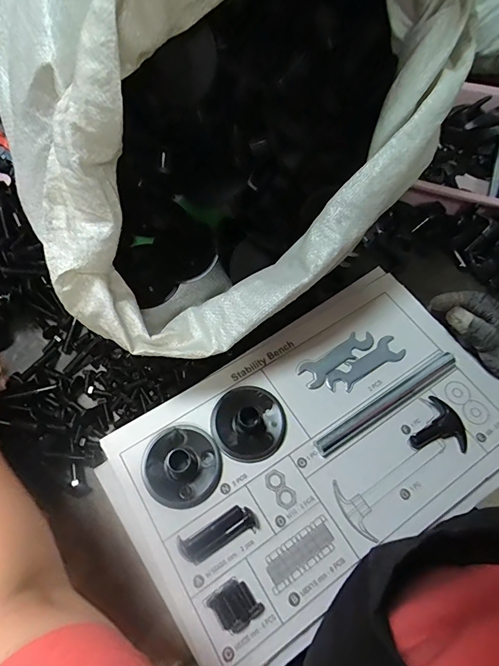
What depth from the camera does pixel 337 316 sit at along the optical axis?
1.467 feet

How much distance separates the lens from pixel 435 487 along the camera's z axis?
0.365 meters

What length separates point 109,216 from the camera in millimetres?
295

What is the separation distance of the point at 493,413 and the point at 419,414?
75 millimetres

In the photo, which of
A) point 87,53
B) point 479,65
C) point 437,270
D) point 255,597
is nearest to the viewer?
point 87,53

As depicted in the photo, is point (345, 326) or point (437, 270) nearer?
point (345, 326)

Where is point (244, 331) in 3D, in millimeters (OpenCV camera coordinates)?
(-4, -1, 349)

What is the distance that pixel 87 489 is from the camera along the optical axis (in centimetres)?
37.2

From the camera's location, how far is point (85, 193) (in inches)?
11.05

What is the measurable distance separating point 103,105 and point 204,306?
0.178m

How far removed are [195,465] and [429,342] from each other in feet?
0.918

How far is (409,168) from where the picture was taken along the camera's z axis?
13.43 inches

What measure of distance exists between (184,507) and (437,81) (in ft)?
1.414

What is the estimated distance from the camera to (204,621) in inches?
12.29

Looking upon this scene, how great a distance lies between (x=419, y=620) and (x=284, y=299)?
240 mm

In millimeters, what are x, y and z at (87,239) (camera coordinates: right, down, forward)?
(-123, -71, 296)

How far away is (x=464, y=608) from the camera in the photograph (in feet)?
0.740

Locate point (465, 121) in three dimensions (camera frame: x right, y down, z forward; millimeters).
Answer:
(325, -319, 587)

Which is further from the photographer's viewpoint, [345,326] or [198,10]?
[345,326]

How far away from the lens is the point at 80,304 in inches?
12.28

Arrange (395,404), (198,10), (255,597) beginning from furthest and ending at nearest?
(395,404)
(255,597)
(198,10)

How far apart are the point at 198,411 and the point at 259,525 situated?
0.385 feet

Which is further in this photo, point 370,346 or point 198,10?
point 370,346
